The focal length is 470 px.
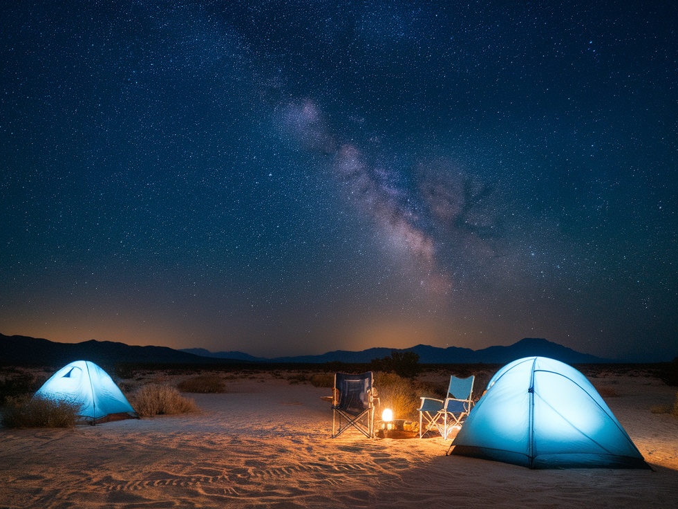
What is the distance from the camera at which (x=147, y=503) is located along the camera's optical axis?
4255mm

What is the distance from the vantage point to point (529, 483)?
527 centimetres

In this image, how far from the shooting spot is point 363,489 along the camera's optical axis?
4882 mm

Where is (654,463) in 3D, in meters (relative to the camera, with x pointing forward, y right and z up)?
(6.52, 4.39, -2.92)

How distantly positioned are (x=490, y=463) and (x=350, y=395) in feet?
10.4

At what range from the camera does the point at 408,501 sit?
4504mm

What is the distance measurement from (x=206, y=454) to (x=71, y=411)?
4.09 metres

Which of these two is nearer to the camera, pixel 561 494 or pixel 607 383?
pixel 561 494

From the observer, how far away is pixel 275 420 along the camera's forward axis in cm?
1071

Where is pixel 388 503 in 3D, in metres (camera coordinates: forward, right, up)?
(4.43, 0.46, -2.36)

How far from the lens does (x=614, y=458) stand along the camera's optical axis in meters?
6.16

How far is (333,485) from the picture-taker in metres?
5.00

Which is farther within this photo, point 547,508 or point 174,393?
point 174,393

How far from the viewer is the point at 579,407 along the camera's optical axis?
653 centimetres

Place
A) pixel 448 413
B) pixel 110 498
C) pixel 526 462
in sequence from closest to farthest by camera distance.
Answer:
pixel 110 498 → pixel 526 462 → pixel 448 413

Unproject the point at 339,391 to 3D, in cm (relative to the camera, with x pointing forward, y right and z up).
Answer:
(893, 1, -262)

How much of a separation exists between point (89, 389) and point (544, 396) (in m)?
8.85

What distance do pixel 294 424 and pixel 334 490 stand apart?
5.65 metres

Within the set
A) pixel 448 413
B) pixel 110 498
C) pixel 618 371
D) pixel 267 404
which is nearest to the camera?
pixel 110 498

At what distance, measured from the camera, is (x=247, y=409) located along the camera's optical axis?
12983mm

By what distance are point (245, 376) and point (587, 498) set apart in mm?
30531

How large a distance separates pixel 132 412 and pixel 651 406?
14.6 m

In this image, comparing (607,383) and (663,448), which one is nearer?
(663,448)
